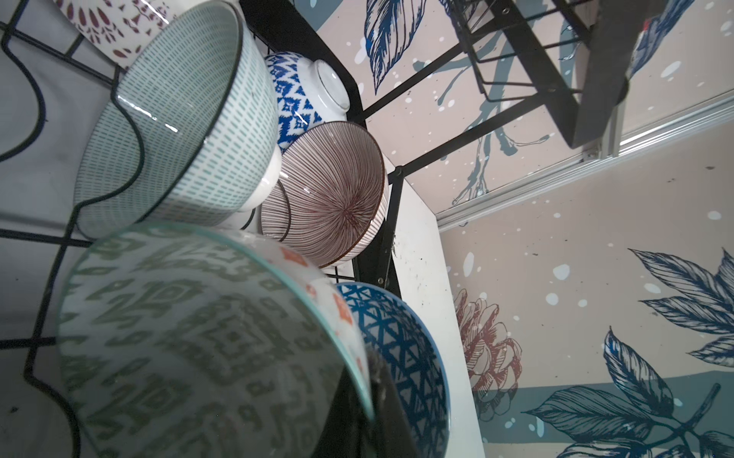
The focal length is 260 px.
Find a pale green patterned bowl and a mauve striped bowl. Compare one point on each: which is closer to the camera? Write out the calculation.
Pale green patterned bowl: pixel (195, 91), depth ≈ 14.5 cm
Mauve striped bowl: pixel (332, 172), depth ≈ 24.1 cm
Comparison: 14.5 < 24.1
Closer: pale green patterned bowl
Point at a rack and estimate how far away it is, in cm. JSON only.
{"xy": [276, 24], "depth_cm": 26.5}
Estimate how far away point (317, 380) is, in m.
0.121
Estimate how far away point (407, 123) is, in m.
0.558
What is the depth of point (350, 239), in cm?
22.1
